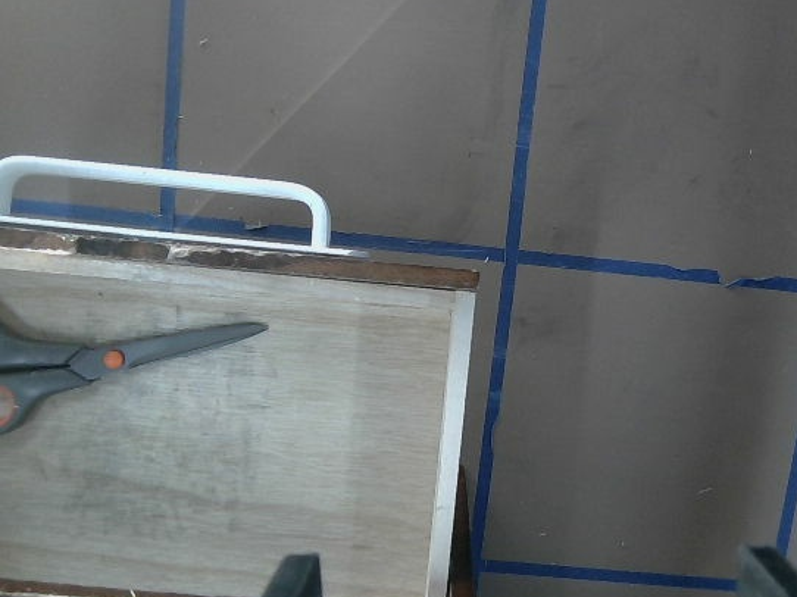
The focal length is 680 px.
From the current fingertip position, the scissors at (37,371) is reached by moving 23.9 centimeters left, 1.1 centimeters up and 19.5 centimeters forward.
